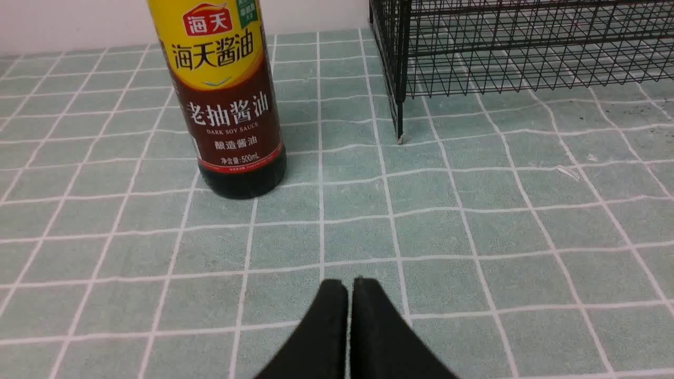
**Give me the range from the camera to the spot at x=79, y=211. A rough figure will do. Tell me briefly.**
14 inches.

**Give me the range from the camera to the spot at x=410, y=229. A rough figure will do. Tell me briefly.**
13 inches.

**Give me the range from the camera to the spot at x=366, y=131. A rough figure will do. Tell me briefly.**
16 inches.

